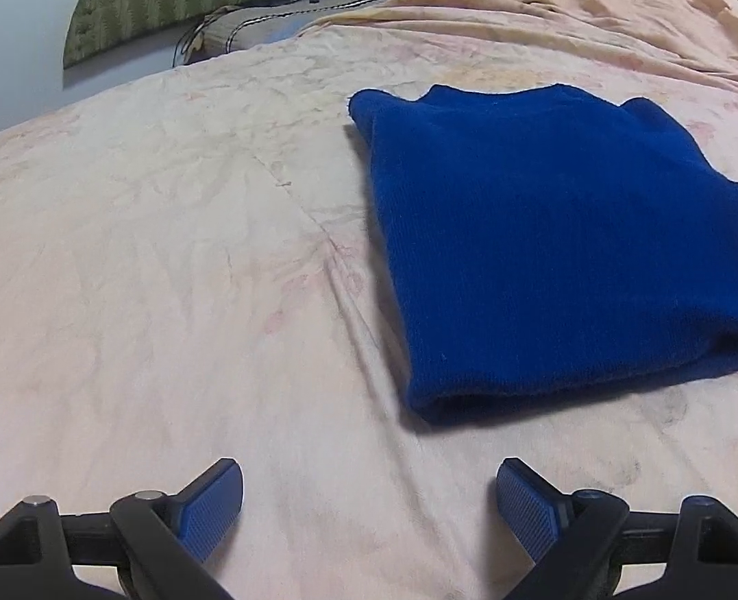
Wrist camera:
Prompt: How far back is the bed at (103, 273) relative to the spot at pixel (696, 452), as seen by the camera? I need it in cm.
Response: 12.1 cm

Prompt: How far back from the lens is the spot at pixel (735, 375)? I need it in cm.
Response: 17.5 cm

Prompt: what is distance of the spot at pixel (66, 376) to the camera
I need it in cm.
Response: 21.3 cm

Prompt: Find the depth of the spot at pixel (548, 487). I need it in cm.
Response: 11.4 cm

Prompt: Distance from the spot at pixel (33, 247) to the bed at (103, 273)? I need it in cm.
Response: 9.6 cm

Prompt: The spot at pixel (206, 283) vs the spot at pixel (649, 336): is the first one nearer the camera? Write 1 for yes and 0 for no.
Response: 0

